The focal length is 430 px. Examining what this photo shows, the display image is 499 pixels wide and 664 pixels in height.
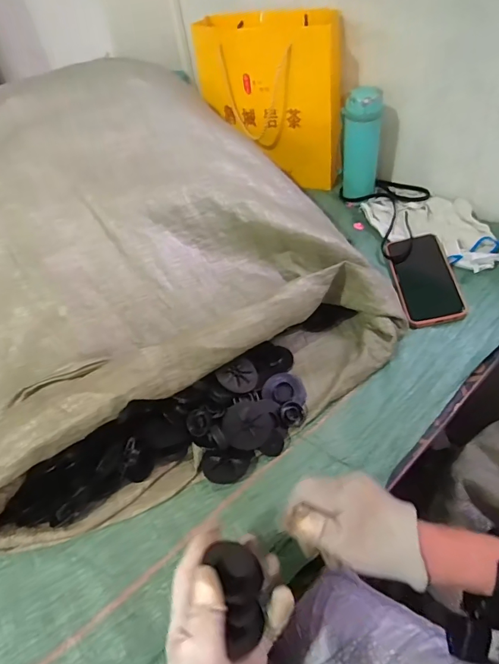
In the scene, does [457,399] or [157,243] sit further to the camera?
[157,243]

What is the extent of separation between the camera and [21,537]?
414mm

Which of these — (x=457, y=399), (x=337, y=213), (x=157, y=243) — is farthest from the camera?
(x=337, y=213)

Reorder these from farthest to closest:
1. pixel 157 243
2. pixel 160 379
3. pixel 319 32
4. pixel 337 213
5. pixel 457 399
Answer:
pixel 337 213 > pixel 319 32 > pixel 157 243 > pixel 457 399 > pixel 160 379

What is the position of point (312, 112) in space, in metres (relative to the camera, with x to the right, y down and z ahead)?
(0.104, -0.362, 0.694)

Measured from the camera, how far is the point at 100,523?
0.439m

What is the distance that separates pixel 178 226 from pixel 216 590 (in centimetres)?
40.9

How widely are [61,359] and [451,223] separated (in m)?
0.589

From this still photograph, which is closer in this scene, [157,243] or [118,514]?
[118,514]

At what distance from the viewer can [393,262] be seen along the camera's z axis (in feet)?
2.047

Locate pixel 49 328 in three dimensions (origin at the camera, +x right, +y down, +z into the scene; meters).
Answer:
(-0.225, -0.005, 0.495)

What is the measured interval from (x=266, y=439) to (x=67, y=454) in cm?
21.7

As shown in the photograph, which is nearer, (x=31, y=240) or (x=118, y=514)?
(x=118, y=514)

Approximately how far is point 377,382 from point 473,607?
0.238 m

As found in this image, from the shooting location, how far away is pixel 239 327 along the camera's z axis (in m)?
0.467

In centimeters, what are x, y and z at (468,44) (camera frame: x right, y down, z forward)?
(29.2, -38.4, 54.8)

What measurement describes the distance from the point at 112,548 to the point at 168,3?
1039mm

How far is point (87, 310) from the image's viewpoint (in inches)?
20.11

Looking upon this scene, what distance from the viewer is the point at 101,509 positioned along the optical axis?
442mm

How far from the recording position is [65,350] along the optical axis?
484mm

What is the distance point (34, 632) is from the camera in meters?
0.389

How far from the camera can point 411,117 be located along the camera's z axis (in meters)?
0.664

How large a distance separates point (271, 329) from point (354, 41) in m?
0.525
